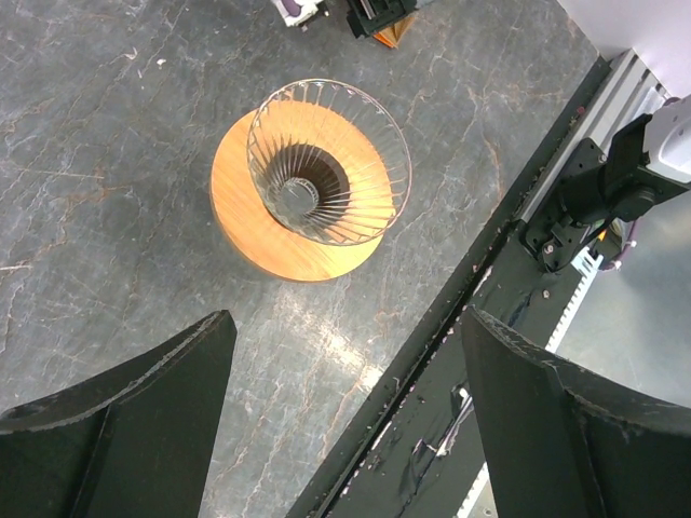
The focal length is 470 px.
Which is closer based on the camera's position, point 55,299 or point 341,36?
point 55,299

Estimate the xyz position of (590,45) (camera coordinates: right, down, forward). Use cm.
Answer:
(35.6, -31.1, 66.7)

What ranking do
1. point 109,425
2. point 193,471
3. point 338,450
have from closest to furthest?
point 109,425, point 193,471, point 338,450

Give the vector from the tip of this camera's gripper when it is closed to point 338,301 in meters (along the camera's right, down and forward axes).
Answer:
(-0.007, 0.022, 0.304)

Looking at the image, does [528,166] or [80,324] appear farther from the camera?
[528,166]

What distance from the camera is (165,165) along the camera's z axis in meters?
0.413

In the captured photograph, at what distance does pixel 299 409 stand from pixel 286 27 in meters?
0.382

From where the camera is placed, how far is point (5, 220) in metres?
0.360

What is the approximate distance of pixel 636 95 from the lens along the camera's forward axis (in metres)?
0.686

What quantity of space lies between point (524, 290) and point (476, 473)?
208mm

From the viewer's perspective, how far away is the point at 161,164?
1.352 feet

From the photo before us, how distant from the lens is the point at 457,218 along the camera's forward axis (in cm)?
52.4

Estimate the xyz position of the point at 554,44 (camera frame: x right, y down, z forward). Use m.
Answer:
(0.291, -0.298, 0.640)

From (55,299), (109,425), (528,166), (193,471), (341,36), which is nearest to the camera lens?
(109,425)

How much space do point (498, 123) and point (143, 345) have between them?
468 mm

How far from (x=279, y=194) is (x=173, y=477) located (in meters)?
0.223

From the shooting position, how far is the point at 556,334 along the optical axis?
0.546 meters

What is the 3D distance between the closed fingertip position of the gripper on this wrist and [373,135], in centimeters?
19.7

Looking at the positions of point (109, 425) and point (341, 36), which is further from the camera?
point (341, 36)

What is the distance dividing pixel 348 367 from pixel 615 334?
369 mm

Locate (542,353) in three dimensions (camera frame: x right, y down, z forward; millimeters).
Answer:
(45, 21, 104)

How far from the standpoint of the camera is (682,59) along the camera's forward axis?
2.207 ft

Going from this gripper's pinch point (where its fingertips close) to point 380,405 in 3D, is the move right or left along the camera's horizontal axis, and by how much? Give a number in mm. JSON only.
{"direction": "right", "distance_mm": 34}

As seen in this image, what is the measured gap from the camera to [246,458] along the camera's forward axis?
0.397m

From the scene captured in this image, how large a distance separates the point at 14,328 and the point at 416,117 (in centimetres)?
42.9

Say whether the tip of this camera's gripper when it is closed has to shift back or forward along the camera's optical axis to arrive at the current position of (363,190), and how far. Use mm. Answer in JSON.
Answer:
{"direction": "forward", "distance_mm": 167}

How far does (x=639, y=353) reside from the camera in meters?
0.594
